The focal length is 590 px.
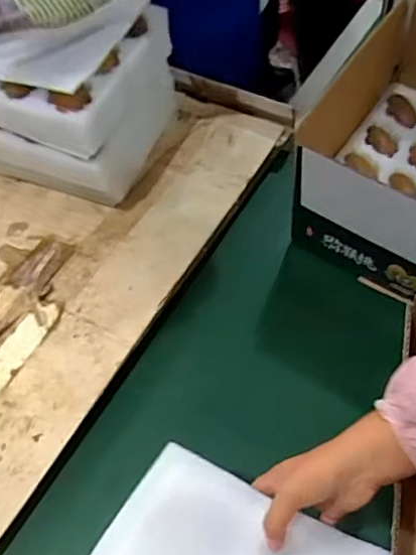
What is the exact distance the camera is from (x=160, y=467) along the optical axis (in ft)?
1.614

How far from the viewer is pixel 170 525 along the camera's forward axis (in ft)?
1.510

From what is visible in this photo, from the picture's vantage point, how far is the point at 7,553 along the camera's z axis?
0.624m

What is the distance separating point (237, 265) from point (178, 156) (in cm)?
19.4

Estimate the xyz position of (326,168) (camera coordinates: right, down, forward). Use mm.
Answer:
(134, -119, 668)

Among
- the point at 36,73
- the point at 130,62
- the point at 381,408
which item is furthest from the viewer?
the point at 130,62

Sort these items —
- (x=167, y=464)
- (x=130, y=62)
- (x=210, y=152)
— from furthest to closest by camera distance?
(x=210, y=152) > (x=130, y=62) > (x=167, y=464)

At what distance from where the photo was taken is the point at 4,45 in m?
0.731

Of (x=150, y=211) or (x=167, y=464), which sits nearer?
(x=167, y=464)

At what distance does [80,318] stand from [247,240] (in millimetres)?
262

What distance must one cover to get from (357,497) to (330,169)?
1.211 ft

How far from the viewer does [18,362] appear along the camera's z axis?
2.441ft

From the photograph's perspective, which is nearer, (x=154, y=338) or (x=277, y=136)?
(x=154, y=338)

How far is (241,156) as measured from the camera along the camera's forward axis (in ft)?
2.946

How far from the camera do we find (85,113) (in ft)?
2.393

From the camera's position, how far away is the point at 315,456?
447mm

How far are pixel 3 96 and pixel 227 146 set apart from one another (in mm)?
310

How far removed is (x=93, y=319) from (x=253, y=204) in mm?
288

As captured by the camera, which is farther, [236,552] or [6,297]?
[6,297]

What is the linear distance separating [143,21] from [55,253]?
1.026ft

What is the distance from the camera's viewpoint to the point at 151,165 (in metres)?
0.882

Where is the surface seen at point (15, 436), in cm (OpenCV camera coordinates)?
(-22.4, 18.7, 68.8)

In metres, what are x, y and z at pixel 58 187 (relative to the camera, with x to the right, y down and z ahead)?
(-0.206, -0.121, 0.866)
